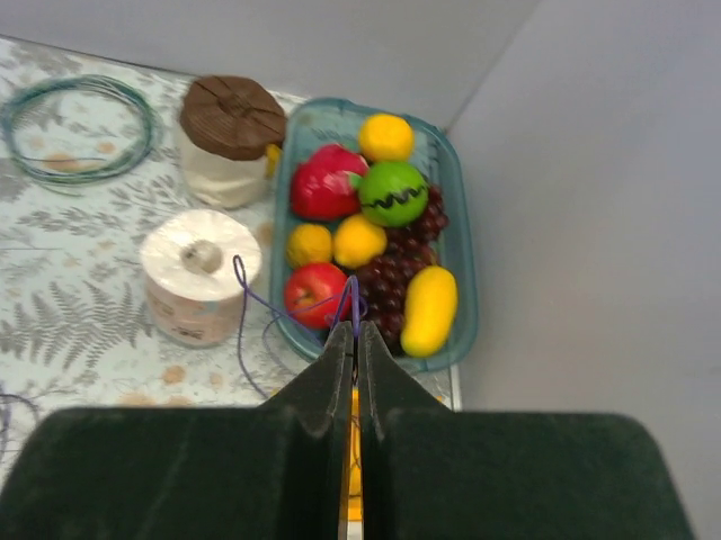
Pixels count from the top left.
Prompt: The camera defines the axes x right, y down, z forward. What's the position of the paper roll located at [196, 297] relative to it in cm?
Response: (-15.1, 2.1, 40.6)

